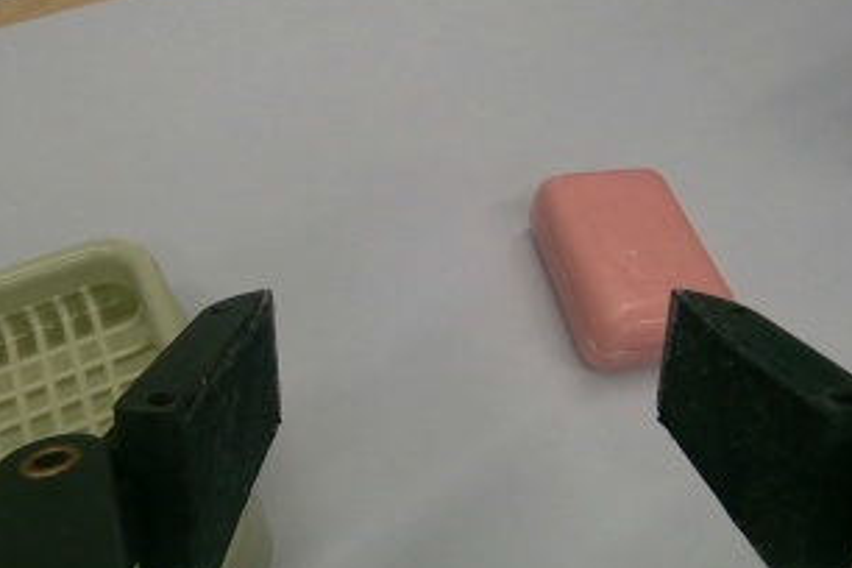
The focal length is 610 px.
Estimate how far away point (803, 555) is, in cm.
7.1
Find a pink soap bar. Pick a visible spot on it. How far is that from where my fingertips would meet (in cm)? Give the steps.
Where the fingertips would meet: pixel (458, 335), depth ≈ 11.4 cm
Pink soap bar: pixel (622, 249), depth ≈ 21.4 cm
Ahead = object depth − fingertip depth = 21.4 − 11.4 = 10.0 cm
Right of the fingertips ≈ 6.7 cm
Down from the fingertips ≈ -2.4 cm
Distance = √(ahead² + right² + down²) = √(10.0² + 6.7² + (-2.4)²) = 12.3 cm
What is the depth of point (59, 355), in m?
0.19
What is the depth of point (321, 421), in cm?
20.0
